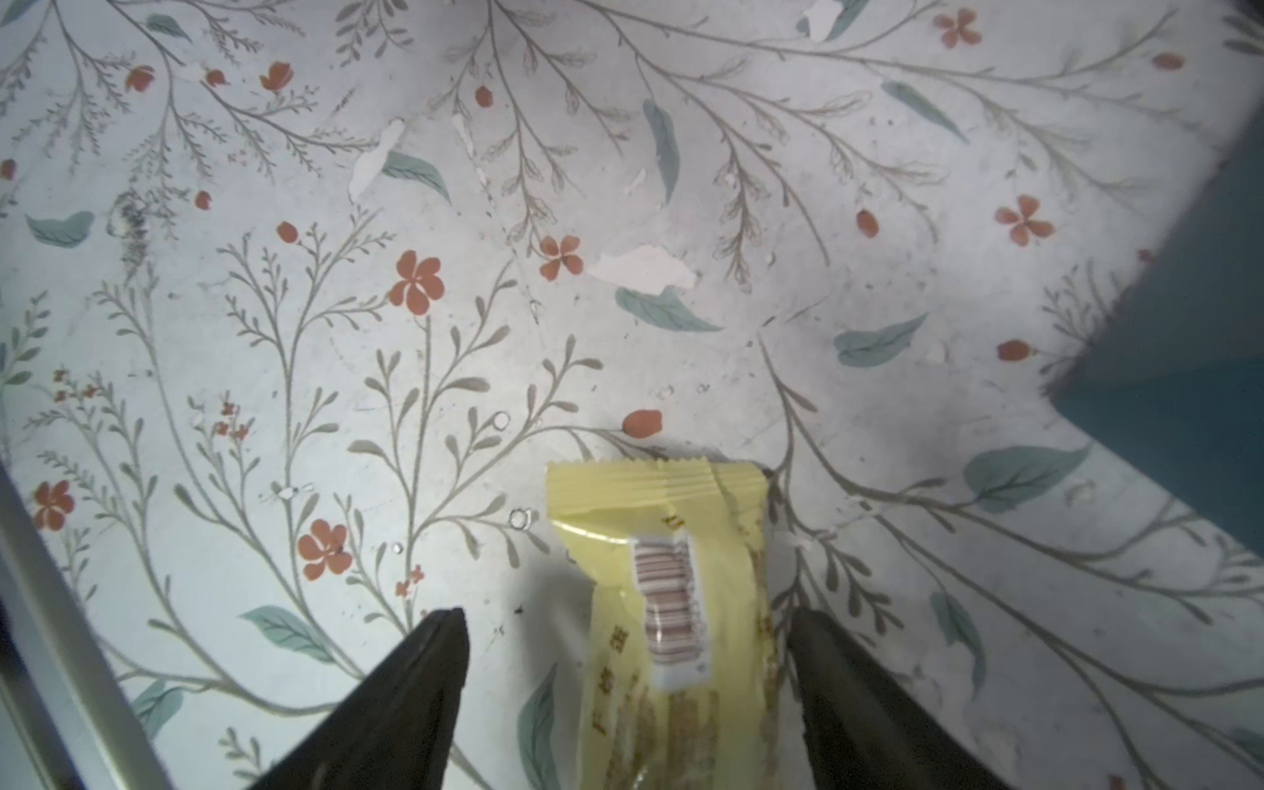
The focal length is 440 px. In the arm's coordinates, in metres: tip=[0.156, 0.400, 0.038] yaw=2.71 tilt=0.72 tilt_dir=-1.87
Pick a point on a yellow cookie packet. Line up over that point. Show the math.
Yellow cookie packet: pixel (660, 525)
Going straight down, the gripper lands at: (629, 639)
Offset right in the image: about 0.007 m
Offset up in the image: about 0.022 m
Image right, in the arm's axes = (cos(yaw), sin(yaw)) = (cos(2.71), sin(2.71)) = (-0.908, 0.418)
Image up, in the arm's axes = (-sin(yaw), cos(yaw)) = (-0.418, -0.908)
Move = offset right * image right + offset up * image up = 0.007 * (-0.908, 0.418) + 0.022 * (-0.418, -0.908) = (-0.016, -0.017) m
New position = tip + move = (0.156, 0.400) + (-0.016, -0.017) = (0.140, 0.383) m
Length of the move = sqrt((-0.016)^2 + (-0.017)^2) = 0.023 m
Lined up before moving (within 0.02 m)? 0.023 >= 0.02, so no
